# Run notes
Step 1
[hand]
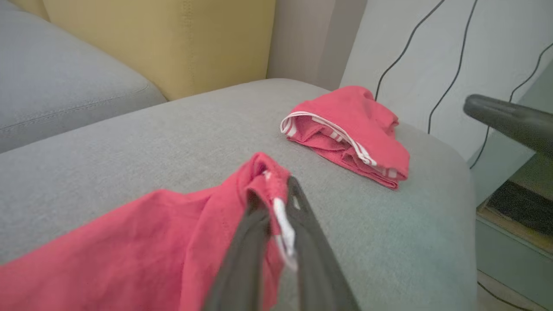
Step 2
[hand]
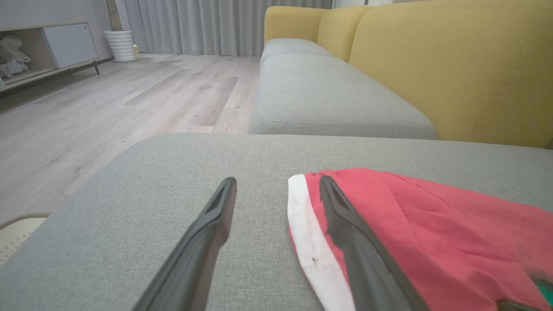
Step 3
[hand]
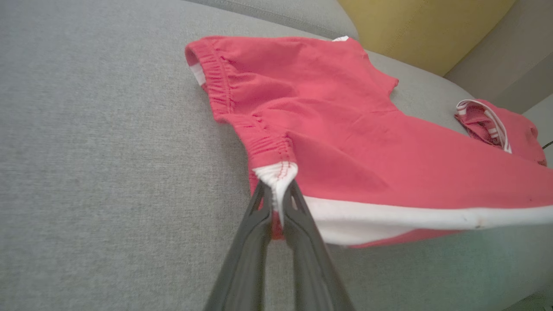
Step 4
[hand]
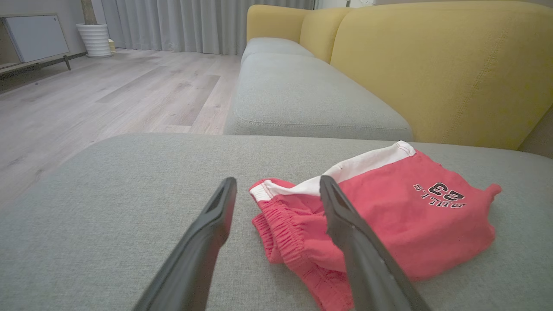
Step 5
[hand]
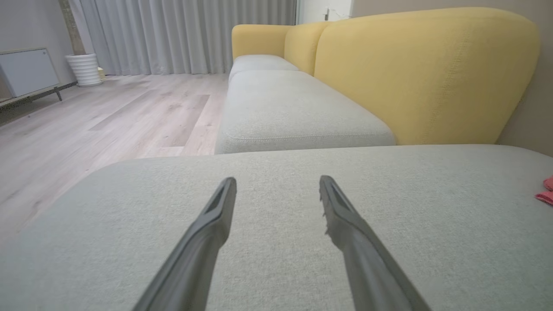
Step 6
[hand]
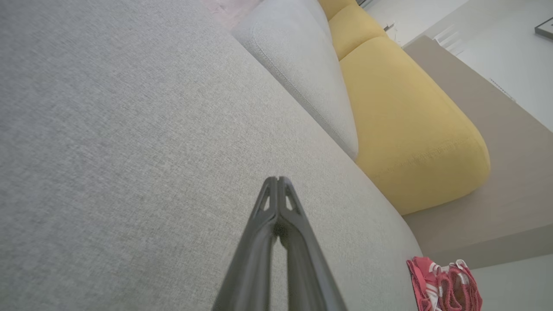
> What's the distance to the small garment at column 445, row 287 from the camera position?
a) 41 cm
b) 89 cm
a) 41 cm
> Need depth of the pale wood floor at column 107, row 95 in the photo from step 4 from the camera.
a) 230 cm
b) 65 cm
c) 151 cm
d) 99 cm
c) 151 cm
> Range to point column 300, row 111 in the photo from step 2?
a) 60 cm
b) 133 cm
a) 60 cm
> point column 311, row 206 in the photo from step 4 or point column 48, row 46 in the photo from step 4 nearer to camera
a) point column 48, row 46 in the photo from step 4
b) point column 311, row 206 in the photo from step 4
b) point column 311, row 206 in the photo from step 4
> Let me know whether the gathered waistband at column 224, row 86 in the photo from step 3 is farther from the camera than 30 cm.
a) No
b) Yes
a) No
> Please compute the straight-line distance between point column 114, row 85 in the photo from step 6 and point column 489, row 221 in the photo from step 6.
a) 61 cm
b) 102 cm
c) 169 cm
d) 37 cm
b) 102 cm
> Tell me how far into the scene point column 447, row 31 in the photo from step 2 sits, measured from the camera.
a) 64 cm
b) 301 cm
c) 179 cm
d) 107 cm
a) 64 cm
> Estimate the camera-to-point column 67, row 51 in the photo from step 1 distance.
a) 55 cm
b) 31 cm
a) 55 cm
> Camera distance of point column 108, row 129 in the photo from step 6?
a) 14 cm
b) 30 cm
a) 14 cm
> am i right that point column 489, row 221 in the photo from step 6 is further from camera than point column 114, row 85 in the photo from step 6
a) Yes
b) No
a) Yes
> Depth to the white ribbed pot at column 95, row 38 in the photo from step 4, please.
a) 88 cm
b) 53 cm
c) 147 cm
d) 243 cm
d) 243 cm
